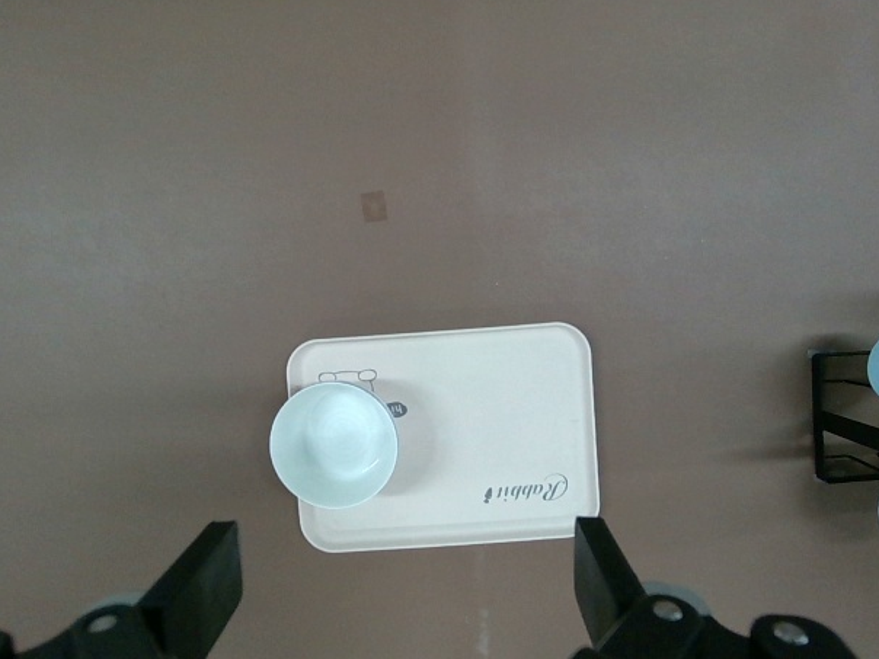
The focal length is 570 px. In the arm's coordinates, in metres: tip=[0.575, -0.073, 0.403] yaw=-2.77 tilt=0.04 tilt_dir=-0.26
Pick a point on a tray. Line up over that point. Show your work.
Tray: at (491, 405)
Where the gripper would land: (448, 351)
Gap right in the picture ≈ 0.042 m
Gap up in the picture ≈ -0.056 m
Picture right, in the arm's axes = (cos(yaw), sin(yaw)) = (cos(-2.77), sin(-2.77)) = (-0.932, -0.363)
Picture up, in the arm's axes = (-sin(yaw), cos(yaw)) = (0.363, -0.932)
Move = gap right · picture right + gap up · picture up = 0.042 · (-0.932, -0.363) + (-0.056) · (0.363, -0.932) = (-0.059, 0.037) m
Goal = tip + move = (0.575, -0.073) + (-0.059, 0.037) = (0.516, -0.036) m
Distance to move = √((-0.059)² + 0.037²) = 0.070 m
Lined up before the move (within 0.02 m)? 0.070 ≥ 0.02, so no
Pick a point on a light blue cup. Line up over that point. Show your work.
Light blue cup: at (332, 437)
Where the gripper would land: (448, 351)
Gap right in the picture ≈ -0.117 m
Gap up in the picture ≈ -0.082 m
Picture right, in the arm's axes = (cos(yaw), sin(yaw)) = (cos(-2.77), sin(-2.77)) = (-0.932, -0.363)
Picture up, in the arm's axes = (-sin(yaw), cos(yaw)) = (0.363, -0.932)
Move = gap right · picture right + gap up · picture up = -0.117 · (-0.932, -0.363) + (-0.082) · (0.363, -0.932) = (0.079, 0.119) m
Goal = tip + move = (0.575, -0.073) + (0.079, 0.119) = (0.654, 0.046) m
Distance to move = √(0.079² + 0.119²) = 0.143 m
Lined up before the move (within 0.02 m)? 0.143 ≥ 0.02, so no
